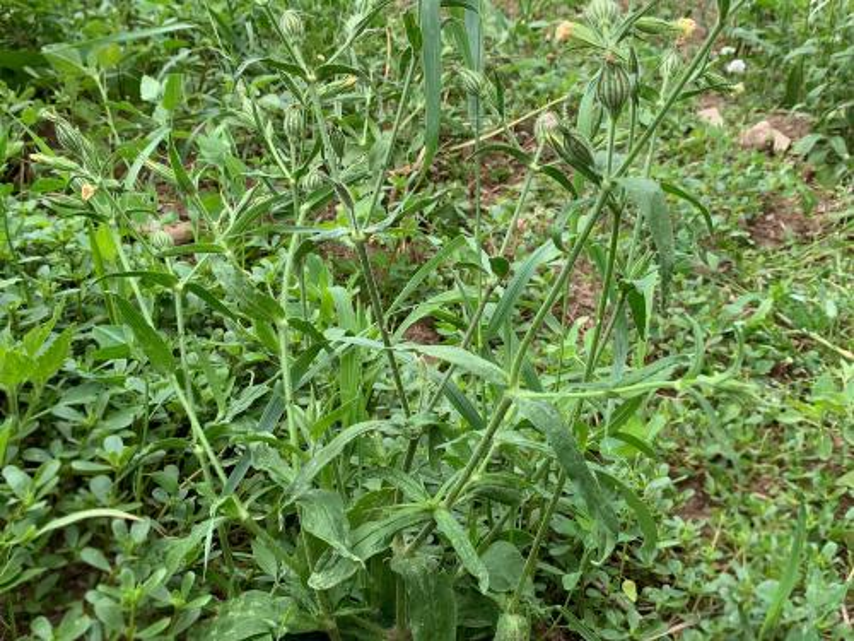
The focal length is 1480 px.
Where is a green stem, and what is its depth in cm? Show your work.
Location: (554, 298)
Endpoints: (415, 549), (718, 26)
Span in the image = sqrt((718 - 415)^2 + (549 - 26)^2) = 604 px
Physical span ≈ 25.0 cm
Depth = focal length * physical span / span in the image = 1480 * 25.0 / 604 = 61.3 cm
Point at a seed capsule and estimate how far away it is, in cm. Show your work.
Location: (614, 88)
Endpoints: (612, 62), (614, 117)
Span in the image = sqrt((614 - 612)^2 + (117 - 62)^2) = 55 px
Physical span ≈ 2.2 cm
Depth = focal length * physical span / span in the image = 1480 * 2.2 / 55 = 59.2 cm
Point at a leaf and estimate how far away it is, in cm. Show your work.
Location: (569, 458)
Endpoints: (526, 399), (617, 530)
Span in the image = sqrt((617 - 526)^2 + (530 - 399)^2) = 160 px
Physical span ≈ 6.8 cm
Depth = focal length * physical span / span in the image = 1480 * 6.8 / 160 = 62.9 cm
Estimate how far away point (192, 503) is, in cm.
80.7
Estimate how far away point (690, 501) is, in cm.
90.7
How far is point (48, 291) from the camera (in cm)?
91.6
